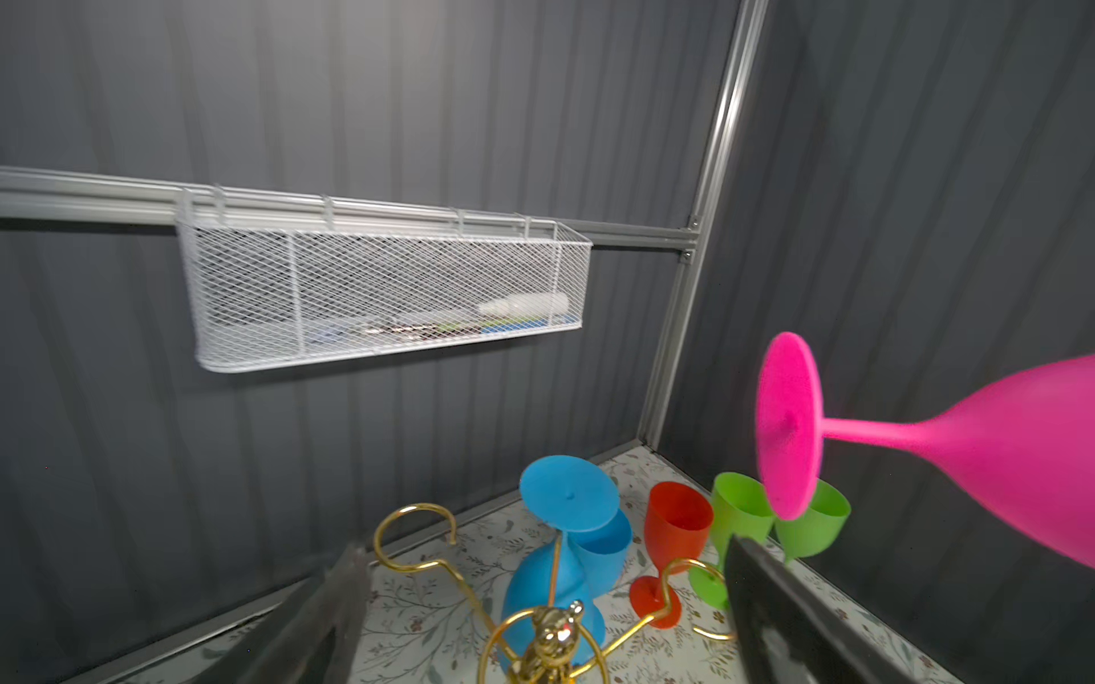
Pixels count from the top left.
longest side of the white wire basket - 38.8 centimeters
